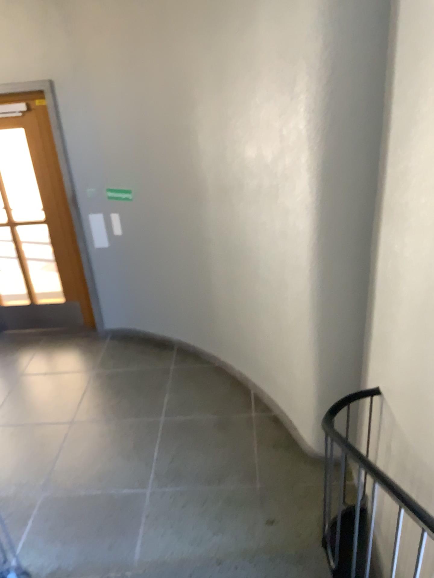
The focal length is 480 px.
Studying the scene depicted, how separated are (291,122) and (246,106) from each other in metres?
0.51

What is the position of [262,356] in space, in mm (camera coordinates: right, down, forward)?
(366, 588, 3830)

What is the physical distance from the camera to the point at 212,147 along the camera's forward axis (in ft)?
11.5

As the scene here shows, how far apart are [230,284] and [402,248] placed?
6.21 feet

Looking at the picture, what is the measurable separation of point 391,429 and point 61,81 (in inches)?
143

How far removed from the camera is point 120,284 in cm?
485

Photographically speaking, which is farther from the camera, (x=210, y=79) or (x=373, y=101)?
(x=210, y=79)

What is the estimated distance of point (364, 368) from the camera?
2.94m

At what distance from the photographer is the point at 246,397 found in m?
3.97

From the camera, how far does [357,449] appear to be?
296 cm

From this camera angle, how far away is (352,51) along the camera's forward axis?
221 cm

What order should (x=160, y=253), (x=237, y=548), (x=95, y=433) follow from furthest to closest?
(x=160, y=253), (x=95, y=433), (x=237, y=548)

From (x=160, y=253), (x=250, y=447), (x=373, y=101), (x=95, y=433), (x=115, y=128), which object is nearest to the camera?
(x=373, y=101)

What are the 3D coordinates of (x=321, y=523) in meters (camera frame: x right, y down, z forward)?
(0.52, 1.21, 2.41)

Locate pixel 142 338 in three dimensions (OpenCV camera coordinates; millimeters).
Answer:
(-748, 570, 4914)

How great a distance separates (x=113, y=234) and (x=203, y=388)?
1679mm

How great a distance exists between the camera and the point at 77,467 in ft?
11.3

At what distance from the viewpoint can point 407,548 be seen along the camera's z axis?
2.12 meters

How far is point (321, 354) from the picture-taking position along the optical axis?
3.01m

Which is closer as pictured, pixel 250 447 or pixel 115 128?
pixel 250 447

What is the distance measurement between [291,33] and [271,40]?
0.69 feet

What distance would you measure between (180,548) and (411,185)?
235 centimetres

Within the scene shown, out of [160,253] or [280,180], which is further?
[160,253]
